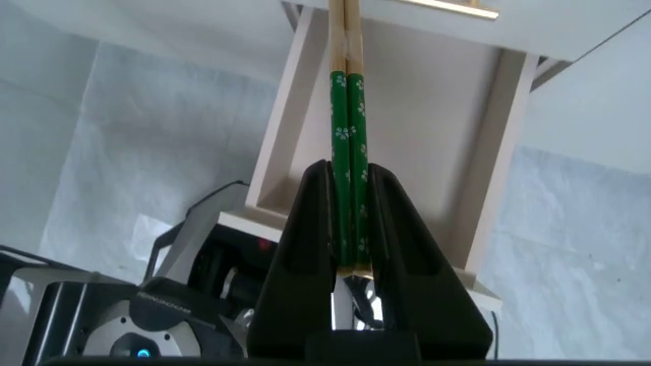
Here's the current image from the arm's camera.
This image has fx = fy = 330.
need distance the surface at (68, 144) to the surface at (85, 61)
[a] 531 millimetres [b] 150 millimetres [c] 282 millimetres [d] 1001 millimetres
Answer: c
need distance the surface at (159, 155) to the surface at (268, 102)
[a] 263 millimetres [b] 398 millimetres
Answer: b
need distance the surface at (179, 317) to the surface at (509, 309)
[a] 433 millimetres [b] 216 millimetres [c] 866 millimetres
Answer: c
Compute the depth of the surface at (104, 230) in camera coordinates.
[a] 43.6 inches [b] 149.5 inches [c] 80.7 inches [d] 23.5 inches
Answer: a
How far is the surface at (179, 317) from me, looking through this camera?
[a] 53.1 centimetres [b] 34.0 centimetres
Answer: b
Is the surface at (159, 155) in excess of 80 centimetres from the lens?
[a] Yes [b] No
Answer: a
